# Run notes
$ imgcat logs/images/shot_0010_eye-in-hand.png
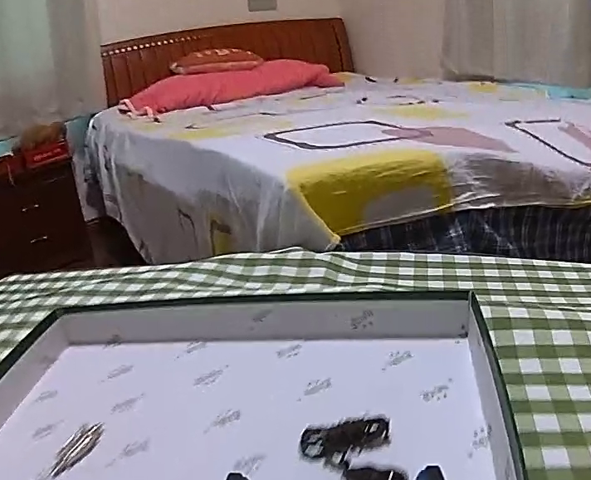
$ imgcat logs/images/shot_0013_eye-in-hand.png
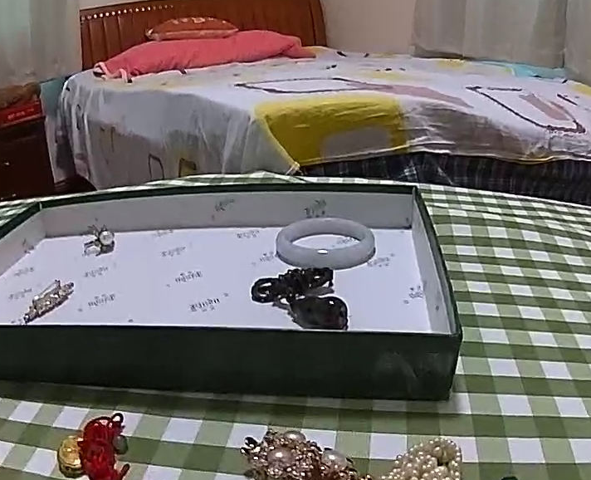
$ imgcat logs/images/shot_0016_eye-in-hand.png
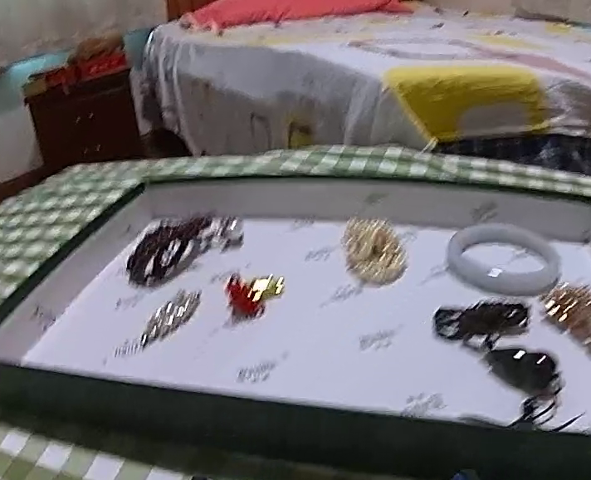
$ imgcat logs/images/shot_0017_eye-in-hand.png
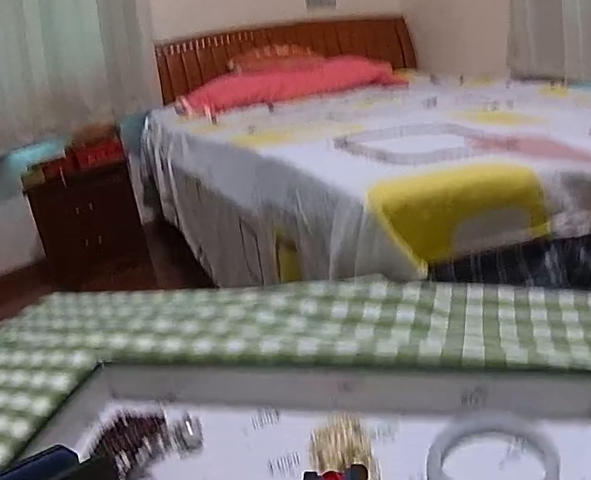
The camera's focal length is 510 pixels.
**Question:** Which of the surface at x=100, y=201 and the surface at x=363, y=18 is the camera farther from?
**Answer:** The surface at x=363, y=18

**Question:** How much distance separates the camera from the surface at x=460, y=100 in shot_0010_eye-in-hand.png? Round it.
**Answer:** About 1.37m

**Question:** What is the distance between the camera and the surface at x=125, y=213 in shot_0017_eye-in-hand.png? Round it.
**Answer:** About 2.10m

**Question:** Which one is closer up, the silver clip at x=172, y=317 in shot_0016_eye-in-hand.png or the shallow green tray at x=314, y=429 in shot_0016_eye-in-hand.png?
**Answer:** The shallow green tray

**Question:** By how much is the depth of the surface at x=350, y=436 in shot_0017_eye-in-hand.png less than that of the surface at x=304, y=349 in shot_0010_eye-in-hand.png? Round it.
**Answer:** 0.10m

